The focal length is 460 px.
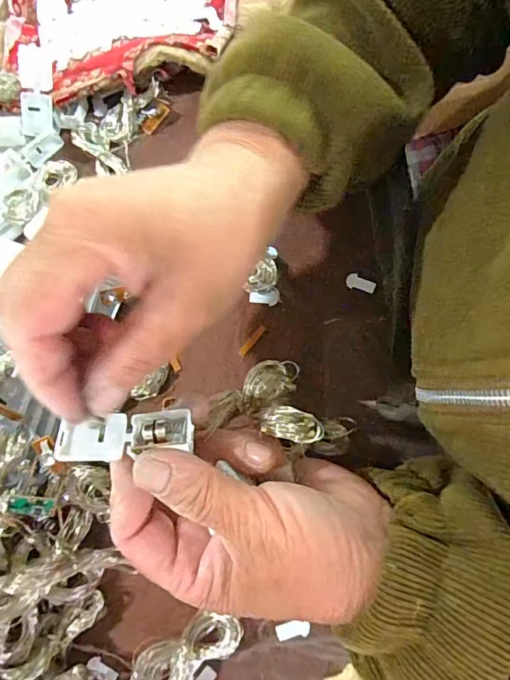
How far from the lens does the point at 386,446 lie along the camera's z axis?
0.268 m

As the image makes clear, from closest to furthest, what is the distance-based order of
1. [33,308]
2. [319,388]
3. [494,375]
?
[33,308], [494,375], [319,388]

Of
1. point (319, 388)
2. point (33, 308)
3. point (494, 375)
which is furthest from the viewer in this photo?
point (319, 388)

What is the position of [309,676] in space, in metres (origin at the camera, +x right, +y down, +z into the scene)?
(0.027, 0.171, 0.252)

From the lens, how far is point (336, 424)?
0.267 metres

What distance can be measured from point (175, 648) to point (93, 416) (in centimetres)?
15.2

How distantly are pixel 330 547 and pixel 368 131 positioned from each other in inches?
6.42

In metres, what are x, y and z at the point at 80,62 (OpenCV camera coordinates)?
(-0.122, -0.194, 0.304)

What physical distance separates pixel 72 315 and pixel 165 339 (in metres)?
0.033

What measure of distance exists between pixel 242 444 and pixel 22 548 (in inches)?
5.64

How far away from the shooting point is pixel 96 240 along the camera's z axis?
138 millimetres

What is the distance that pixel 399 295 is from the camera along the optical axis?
0.922ft

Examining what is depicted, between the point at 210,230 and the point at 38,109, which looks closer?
the point at 210,230

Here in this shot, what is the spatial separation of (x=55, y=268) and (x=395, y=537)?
0.541ft

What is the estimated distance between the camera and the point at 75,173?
304 millimetres

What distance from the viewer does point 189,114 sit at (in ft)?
1.030

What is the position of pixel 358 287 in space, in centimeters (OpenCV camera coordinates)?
(6.2, -3.3, 28.4)

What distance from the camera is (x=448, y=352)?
7.90 inches

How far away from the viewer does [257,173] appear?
0.564ft

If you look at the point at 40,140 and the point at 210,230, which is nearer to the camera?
the point at 210,230

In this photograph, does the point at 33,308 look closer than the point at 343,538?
Yes

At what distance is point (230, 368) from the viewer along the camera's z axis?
0.916 feet

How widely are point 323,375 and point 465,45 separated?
0.609 ft
